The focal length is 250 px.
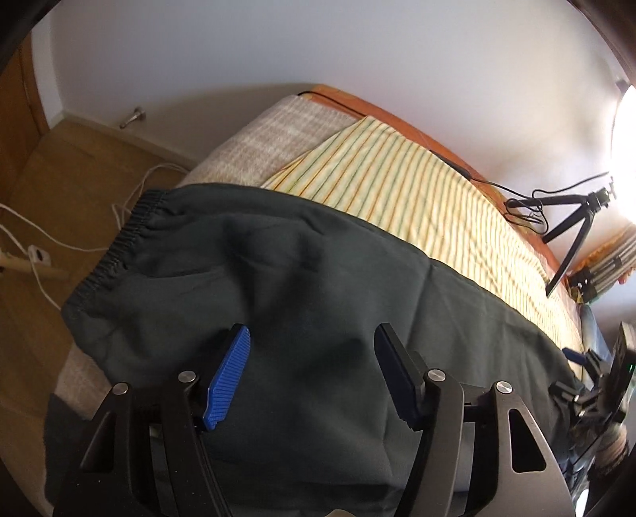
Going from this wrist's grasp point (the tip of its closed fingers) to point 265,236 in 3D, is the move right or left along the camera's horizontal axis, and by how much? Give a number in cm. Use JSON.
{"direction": "left", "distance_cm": 2.5}

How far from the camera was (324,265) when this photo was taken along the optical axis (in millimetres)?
132

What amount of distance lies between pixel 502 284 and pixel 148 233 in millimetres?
287

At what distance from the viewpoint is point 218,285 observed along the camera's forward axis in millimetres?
119

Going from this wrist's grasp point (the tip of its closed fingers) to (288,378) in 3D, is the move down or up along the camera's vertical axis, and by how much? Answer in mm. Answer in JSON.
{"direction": "down", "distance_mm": 20}

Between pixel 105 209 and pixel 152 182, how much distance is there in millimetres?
144

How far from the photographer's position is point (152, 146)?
0.516 m

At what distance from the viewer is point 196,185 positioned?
14.1 centimetres

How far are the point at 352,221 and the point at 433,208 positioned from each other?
0.294 ft

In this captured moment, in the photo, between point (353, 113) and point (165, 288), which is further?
point (353, 113)

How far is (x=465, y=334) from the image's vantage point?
0.139 meters

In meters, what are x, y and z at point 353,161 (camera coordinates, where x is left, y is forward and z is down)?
(-0.034, 0.187, -0.084)

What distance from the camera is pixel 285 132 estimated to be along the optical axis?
192 millimetres

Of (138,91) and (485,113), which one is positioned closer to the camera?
(485,113)

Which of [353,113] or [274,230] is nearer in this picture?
[274,230]

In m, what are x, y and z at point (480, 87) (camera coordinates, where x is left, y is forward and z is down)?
(-0.228, 0.202, -0.237)

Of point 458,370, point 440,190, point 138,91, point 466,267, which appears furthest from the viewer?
point 138,91

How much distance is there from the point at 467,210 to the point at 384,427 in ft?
0.711

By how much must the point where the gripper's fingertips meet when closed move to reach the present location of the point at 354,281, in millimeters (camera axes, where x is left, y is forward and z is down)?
(-24, 3, -25)

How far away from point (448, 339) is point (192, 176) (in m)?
0.209

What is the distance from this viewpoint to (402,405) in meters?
0.070

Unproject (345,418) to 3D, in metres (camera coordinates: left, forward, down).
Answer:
(-0.016, 0.103, 0.077)

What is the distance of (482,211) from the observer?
0.735ft

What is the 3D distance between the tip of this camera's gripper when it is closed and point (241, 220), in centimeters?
7.2

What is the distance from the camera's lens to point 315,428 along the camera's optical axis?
95 millimetres

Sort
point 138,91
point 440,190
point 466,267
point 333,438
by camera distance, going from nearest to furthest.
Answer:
point 333,438 < point 466,267 < point 440,190 < point 138,91

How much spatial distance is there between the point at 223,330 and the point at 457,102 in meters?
0.378
